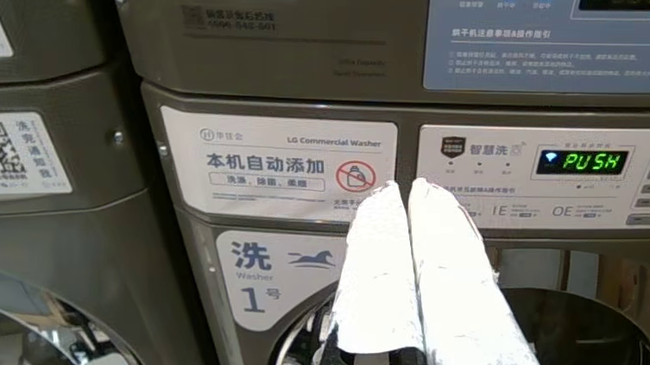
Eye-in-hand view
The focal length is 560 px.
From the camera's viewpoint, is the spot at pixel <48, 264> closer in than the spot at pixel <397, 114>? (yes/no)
No

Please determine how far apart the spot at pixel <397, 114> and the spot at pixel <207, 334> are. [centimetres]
Around 44.6 centimeters.

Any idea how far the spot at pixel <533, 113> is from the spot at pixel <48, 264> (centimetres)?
roughly 49.3 centimeters

